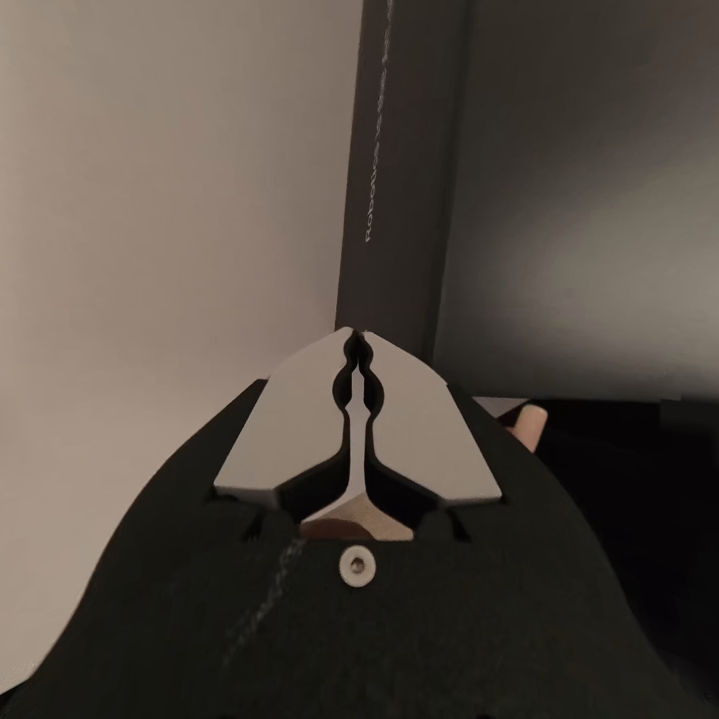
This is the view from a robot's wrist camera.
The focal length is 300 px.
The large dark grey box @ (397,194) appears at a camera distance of 6.5 in.
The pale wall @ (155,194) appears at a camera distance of 10.0 in.
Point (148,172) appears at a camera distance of 9.9 in.
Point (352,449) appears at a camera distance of 14.0 in.
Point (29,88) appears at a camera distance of 8.7 in.
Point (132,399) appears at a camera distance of 10.6 in.
